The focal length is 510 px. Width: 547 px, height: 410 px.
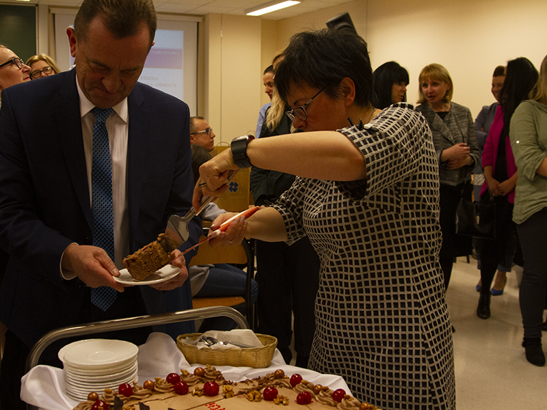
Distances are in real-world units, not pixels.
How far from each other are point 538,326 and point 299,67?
9.53 ft

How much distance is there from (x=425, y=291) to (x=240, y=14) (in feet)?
29.5

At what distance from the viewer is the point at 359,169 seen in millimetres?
1057

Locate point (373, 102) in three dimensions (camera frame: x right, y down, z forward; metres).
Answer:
(0.28, -0.28, 1.40)

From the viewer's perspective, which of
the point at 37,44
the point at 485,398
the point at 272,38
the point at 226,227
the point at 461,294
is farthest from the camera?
the point at 272,38

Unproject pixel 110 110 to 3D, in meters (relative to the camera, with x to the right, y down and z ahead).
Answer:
(-0.48, -0.28, 1.47)

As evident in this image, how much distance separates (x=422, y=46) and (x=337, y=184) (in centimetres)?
689

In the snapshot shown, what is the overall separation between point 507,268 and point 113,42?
432 cm

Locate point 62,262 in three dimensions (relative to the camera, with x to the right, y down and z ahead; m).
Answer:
(-0.54, 0.15, 1.29)

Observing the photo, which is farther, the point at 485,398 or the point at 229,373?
the point at 485,398

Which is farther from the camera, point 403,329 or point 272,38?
point 272,38

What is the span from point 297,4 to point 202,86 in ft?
7.92

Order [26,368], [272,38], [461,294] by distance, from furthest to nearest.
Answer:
[272,38]
[461,294]
[26,368]

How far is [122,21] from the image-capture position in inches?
50.1

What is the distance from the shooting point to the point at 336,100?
1.30m

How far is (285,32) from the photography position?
33.2 feet

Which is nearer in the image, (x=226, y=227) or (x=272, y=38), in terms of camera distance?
(x=226, y=227)

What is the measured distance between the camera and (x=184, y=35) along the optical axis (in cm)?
968

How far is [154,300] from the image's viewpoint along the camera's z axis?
147cm

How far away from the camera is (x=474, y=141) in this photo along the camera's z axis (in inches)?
150

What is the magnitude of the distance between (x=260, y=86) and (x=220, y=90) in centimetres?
102

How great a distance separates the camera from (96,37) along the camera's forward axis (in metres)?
1.28

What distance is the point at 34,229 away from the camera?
132 centimetres
